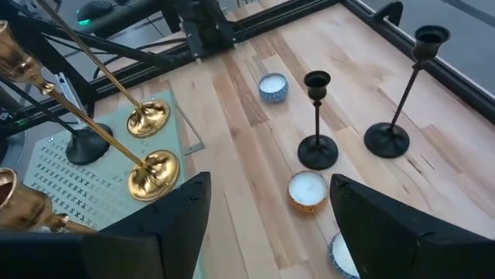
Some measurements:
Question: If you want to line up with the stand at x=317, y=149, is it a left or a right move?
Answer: right

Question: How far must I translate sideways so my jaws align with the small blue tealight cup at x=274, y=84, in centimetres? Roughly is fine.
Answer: 4 right

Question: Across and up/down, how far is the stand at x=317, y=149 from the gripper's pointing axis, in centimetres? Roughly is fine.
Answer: 11 right and 11 down

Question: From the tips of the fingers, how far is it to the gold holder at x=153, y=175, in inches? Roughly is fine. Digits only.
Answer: 8

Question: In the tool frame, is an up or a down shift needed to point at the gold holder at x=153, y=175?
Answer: down

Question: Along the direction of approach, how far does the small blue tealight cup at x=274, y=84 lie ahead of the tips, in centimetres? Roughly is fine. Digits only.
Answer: 42

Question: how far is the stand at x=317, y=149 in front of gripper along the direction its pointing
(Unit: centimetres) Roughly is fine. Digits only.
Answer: 30

